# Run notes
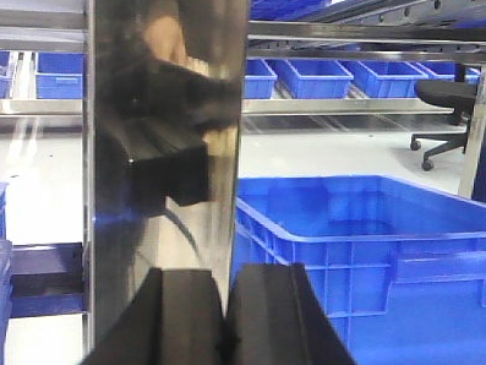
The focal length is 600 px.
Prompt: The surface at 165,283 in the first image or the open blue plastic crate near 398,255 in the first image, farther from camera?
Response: the open blue plastic crate near 398,255 in the first image

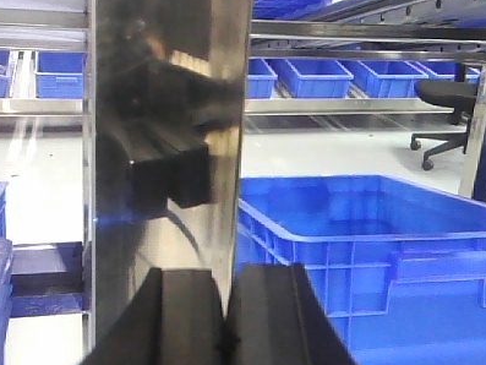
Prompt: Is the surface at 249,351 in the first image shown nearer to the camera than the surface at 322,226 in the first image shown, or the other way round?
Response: the surface at 249,351 in the first image shown

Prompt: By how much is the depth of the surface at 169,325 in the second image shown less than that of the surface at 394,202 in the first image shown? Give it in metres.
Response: 0.882 m

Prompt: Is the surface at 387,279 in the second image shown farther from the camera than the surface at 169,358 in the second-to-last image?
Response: yes

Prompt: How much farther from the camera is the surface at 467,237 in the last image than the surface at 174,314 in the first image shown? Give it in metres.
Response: 0.517 m

